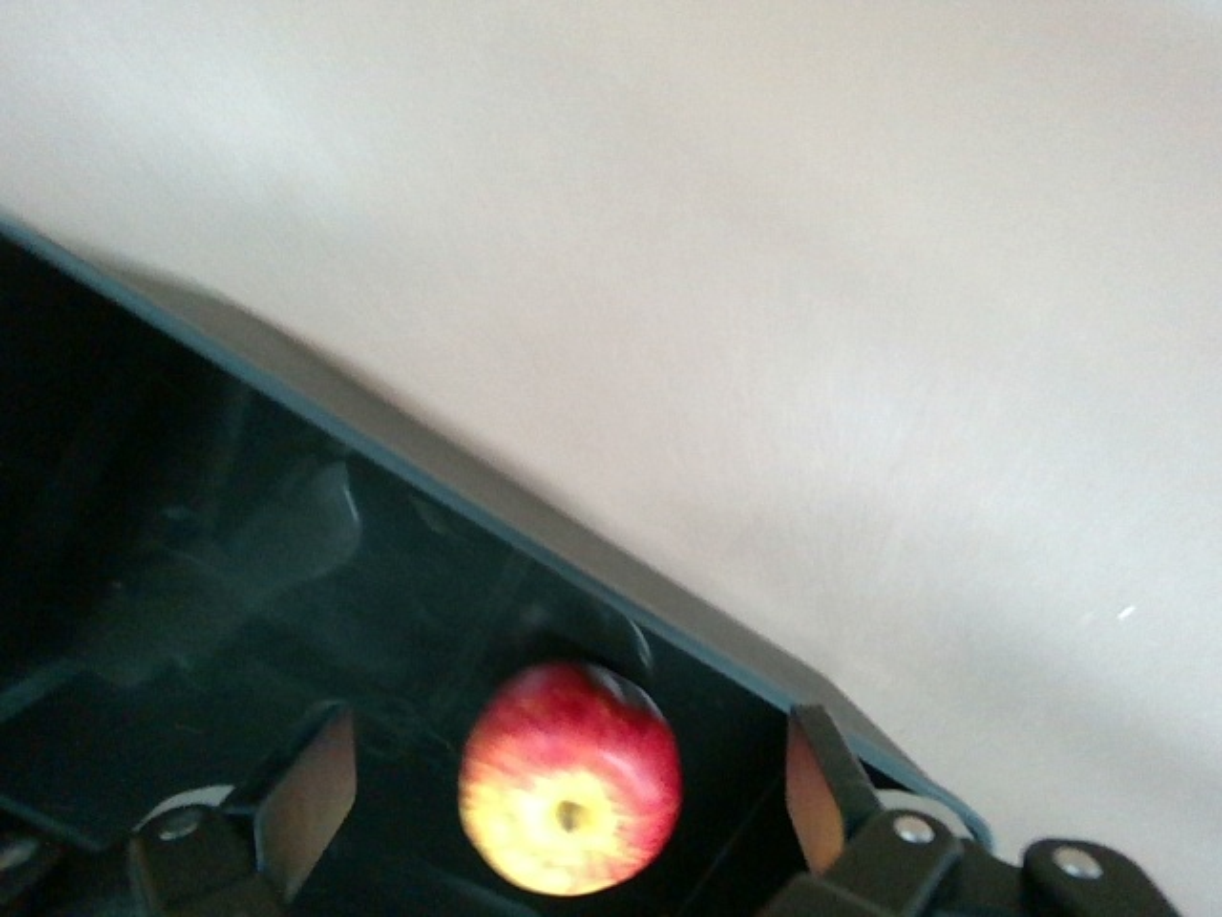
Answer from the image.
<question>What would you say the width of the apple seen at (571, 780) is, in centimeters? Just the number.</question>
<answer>7</answer>
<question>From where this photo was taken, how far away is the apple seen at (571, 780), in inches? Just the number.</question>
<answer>9</answer>
